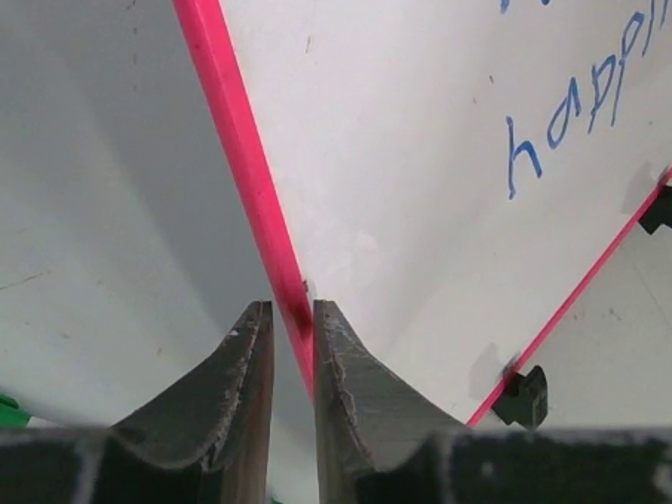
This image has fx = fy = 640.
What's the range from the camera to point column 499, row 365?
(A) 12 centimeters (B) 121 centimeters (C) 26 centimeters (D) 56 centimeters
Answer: C
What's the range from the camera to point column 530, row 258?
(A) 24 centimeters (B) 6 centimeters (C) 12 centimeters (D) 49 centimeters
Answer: A
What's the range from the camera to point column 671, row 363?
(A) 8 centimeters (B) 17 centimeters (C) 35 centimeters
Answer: C
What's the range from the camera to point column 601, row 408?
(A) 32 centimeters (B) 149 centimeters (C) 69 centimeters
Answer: A
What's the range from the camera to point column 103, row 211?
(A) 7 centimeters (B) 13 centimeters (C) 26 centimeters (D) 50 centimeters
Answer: C
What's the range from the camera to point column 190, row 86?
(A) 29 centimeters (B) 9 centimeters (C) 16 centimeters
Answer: A
